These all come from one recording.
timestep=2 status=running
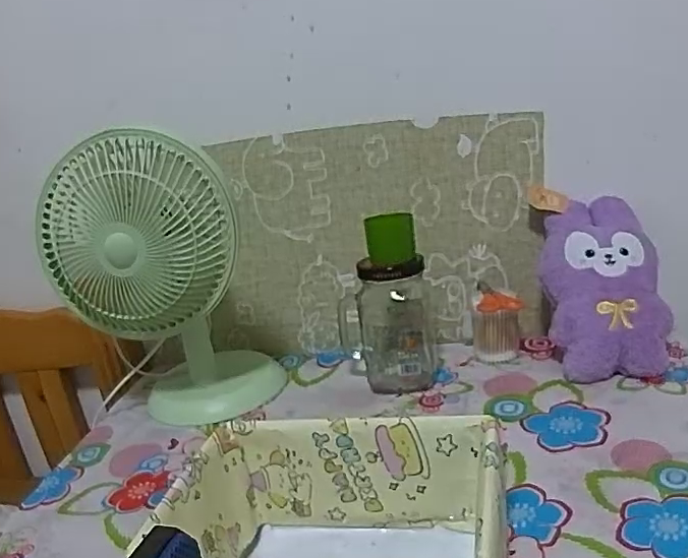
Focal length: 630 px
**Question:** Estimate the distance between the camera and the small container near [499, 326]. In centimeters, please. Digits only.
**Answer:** 68

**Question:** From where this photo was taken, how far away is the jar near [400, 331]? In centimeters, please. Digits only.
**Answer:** 64

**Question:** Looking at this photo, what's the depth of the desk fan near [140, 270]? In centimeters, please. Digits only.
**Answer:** 58

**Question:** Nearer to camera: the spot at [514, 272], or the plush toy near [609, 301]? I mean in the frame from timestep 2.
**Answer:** plush toy near [609, 301]

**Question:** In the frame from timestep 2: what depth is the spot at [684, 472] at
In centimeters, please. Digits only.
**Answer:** 43

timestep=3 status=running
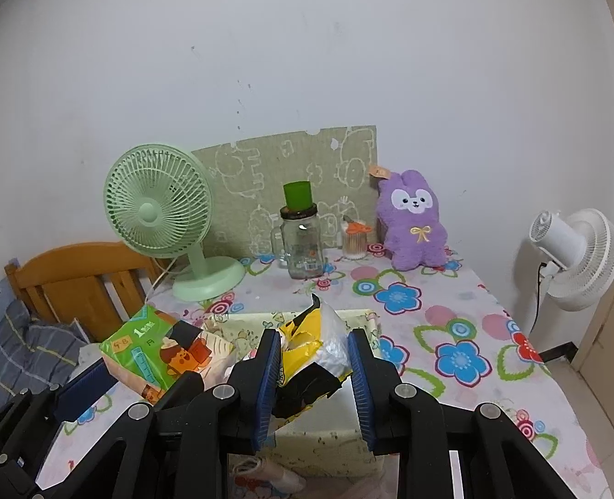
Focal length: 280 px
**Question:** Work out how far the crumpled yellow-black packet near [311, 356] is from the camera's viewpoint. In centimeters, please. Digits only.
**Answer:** 10

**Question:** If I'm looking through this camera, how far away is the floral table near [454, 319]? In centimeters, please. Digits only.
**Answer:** 38

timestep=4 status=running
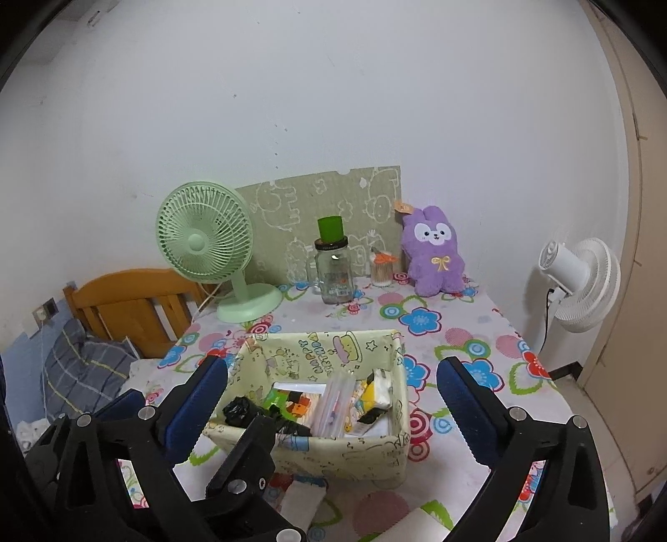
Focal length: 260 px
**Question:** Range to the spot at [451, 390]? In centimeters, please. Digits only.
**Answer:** 9

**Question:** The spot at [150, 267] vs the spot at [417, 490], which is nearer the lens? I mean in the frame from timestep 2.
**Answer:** spot at [417, 490]

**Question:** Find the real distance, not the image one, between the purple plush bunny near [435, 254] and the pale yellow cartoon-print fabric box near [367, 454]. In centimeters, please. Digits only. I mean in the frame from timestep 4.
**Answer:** 45

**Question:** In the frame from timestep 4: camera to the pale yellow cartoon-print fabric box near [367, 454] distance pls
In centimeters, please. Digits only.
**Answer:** 18

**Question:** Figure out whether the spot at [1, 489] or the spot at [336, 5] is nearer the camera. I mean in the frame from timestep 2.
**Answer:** spot at [336, 5]

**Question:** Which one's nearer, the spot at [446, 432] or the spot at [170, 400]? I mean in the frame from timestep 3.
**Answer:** spot at [446, 432]

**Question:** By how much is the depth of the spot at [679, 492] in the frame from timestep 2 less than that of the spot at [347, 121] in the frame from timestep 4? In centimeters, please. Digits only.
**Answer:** 11

